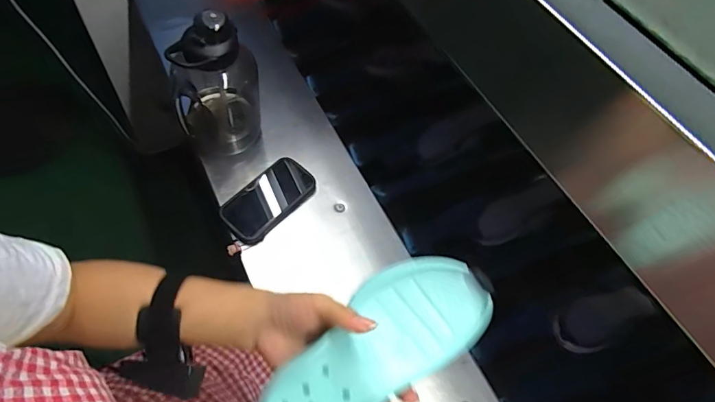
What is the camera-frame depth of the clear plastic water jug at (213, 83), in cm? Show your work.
Edge pixels: (205, 10), (233, 155)
Physical size parallel to the image plane ≈ 22.9 cm
Apparent size = sqrt((233 - 205)^2 + (155 - 10)^2) = 148 px
Focal length ≈ 430 px
Depth = focal length * physical size / apparent size = 430 * 22.9 / 148 = 66.5 cm
